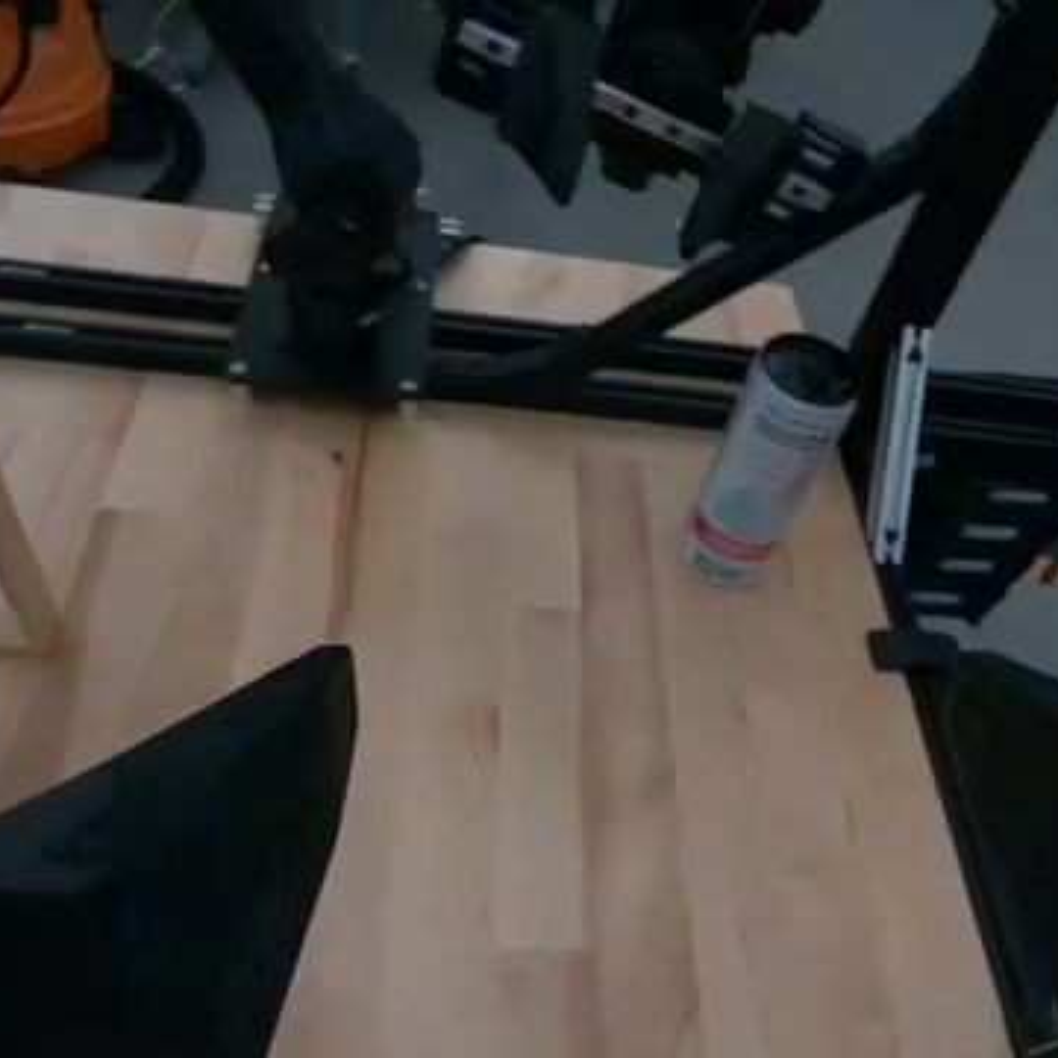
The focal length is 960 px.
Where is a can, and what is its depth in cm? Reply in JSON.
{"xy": [800, 392], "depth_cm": 47.8}
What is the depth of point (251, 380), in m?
0.601
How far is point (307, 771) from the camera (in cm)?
8.8
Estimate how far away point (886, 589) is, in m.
0.618
